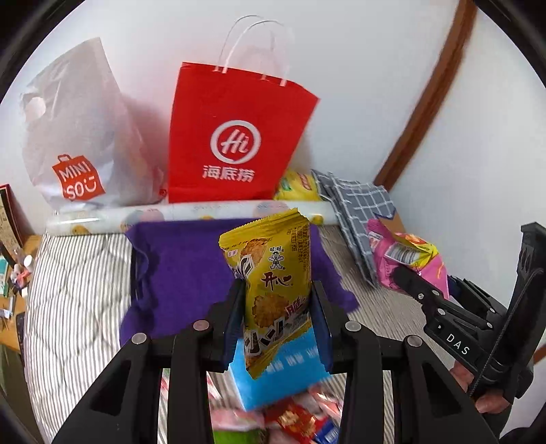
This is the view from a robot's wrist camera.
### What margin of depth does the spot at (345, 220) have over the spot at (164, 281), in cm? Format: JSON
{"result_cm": 20.1}

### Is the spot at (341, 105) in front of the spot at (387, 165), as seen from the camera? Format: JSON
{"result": true}

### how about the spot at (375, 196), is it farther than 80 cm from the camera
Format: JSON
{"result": false}

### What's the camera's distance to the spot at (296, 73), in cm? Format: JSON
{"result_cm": 36.2}

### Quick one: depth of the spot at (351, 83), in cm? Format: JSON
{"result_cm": 40.9}

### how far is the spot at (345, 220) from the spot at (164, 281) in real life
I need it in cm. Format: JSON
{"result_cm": 40.3}

